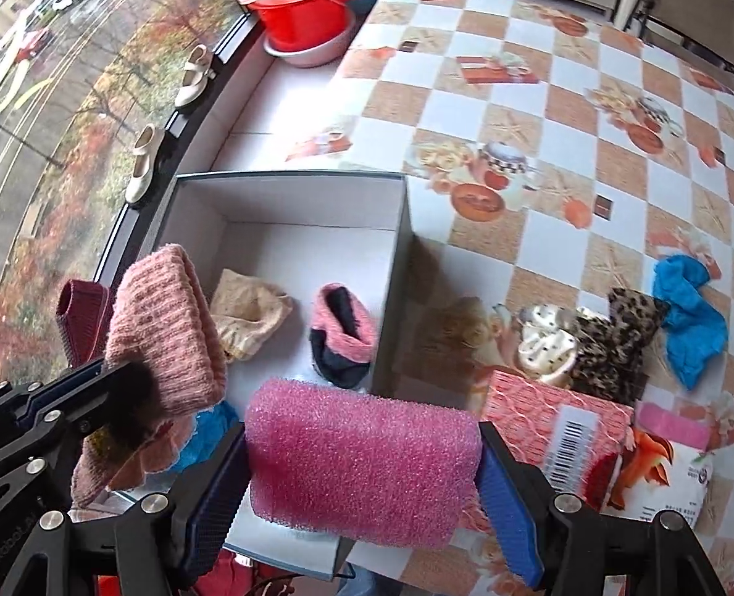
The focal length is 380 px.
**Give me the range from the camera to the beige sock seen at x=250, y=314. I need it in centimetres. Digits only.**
32.3

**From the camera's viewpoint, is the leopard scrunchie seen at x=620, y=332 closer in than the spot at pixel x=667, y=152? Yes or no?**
yes

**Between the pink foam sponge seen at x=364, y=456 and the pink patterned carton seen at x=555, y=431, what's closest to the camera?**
pink foam sponge

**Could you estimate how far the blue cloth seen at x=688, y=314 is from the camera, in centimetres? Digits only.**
26.4

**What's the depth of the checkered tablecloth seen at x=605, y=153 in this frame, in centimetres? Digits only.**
34.1

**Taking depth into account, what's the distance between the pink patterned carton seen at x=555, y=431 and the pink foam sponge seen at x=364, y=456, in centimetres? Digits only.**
10.5

